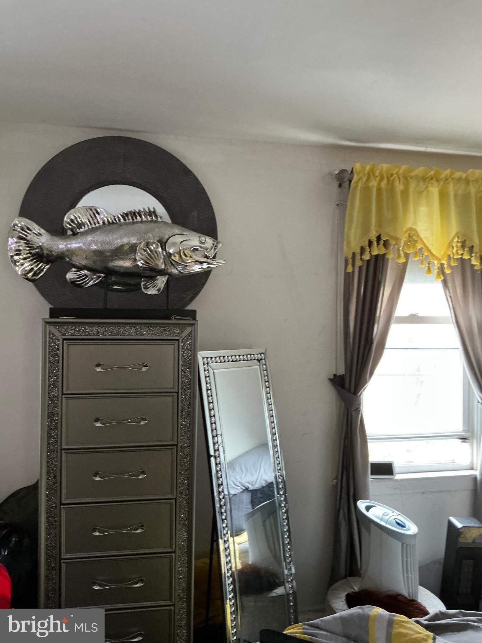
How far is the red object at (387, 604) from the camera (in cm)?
190.0
